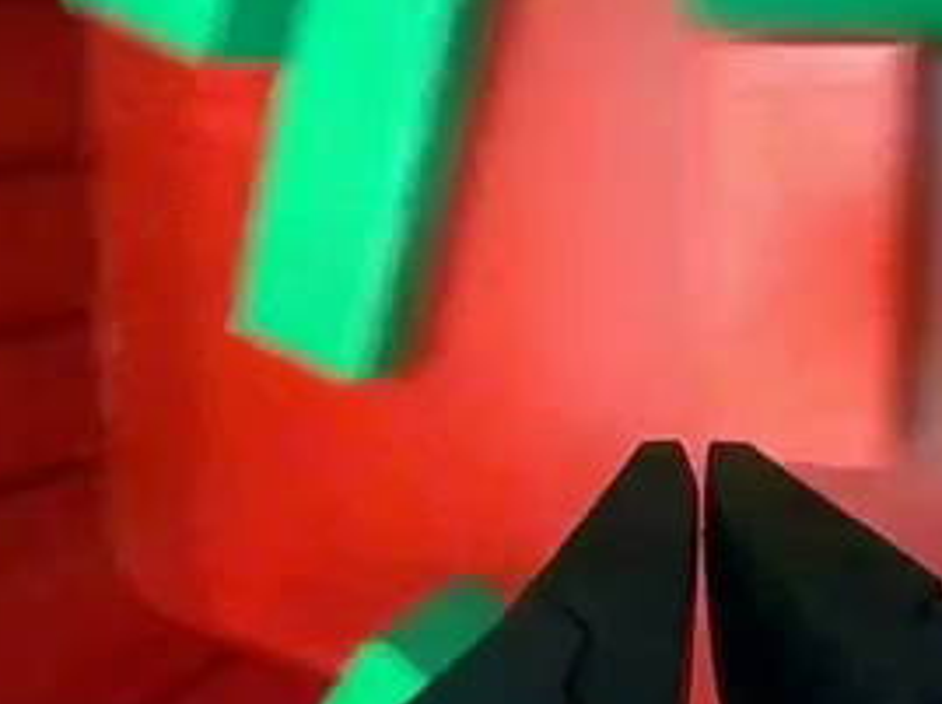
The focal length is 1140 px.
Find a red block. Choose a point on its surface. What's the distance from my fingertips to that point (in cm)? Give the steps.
Where the fingertips would meet: at (722, 501), depth ≈ 10.9 cm
Red block: at (814, 103), depth ≈ 17.1 cm
Ahead = object depth - fingertip depth = 17.1 - 10.9 = 6.2 cm
Right of the fingertips ≈ 2.0 cm
Down from the fingertips ≈ -4.9 cm
Distance = √(ahead² + right² + down²) = √(6.2² + 2.0² + (-4.9)²) = 8.2 cm
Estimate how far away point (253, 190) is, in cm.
22.8
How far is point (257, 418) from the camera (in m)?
0.24
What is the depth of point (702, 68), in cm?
18.6
